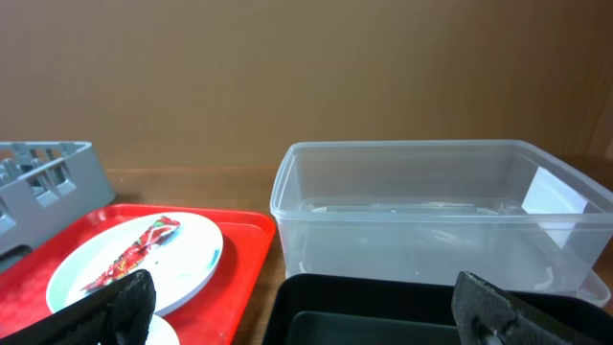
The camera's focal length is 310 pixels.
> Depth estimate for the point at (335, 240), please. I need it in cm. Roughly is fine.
It's 29 cm away.
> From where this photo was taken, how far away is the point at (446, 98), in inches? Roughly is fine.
The point at (446, 98) sits about 22 in away.
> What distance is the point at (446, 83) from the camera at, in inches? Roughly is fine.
It's about 22 in away.
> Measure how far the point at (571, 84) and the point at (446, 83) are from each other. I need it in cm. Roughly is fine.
Roughly 21 cm.
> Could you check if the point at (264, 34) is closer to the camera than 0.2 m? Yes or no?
no
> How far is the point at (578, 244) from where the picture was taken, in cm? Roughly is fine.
The camera is 27 cm from the point at (578, 244).
